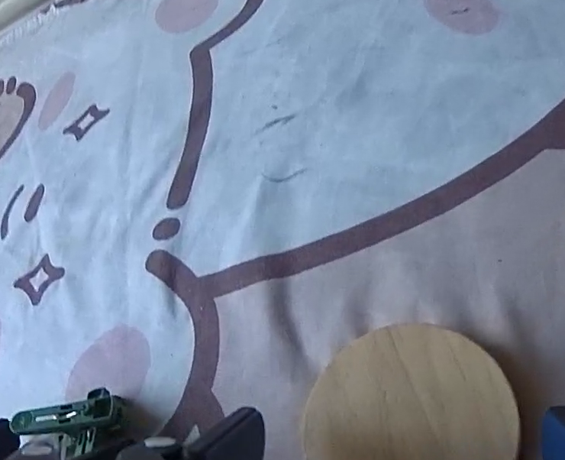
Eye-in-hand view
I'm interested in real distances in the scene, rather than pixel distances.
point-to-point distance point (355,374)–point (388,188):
0.077 m
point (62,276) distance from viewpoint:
0.265 m
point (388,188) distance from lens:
0.214 m
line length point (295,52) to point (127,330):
0.152 m
